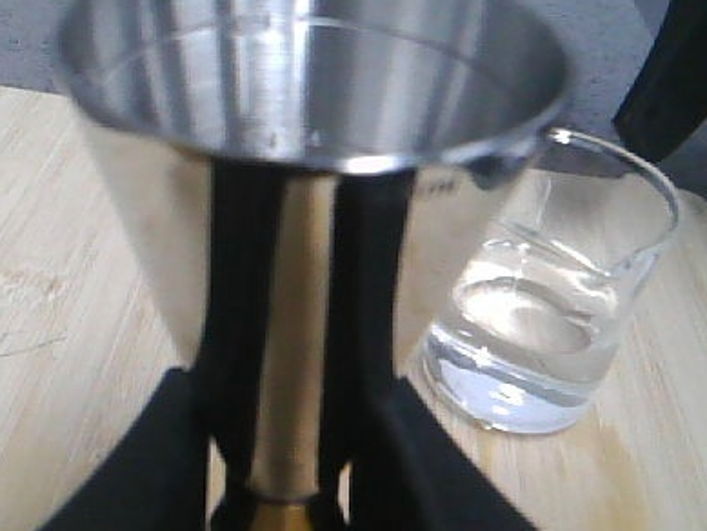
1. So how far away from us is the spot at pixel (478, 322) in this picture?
approx. 24.9 cm
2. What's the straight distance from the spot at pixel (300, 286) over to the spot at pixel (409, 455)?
approx. 3.1 cm
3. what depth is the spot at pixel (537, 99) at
approx. 8.8 cm
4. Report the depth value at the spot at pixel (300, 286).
approx. 7.3 cm
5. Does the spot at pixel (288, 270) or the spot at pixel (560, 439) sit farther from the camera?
the spot at pixel (560, 439)
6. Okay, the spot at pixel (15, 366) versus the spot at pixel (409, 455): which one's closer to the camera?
the spot at pixel (409, 455)
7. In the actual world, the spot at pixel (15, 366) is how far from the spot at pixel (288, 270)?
approx. 16.7 cm
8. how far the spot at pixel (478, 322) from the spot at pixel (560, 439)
approx. 3.7 cm
